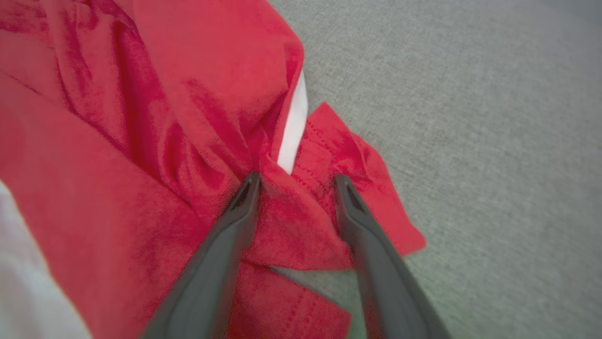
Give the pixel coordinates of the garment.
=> 141,141
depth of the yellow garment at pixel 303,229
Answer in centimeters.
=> not visible
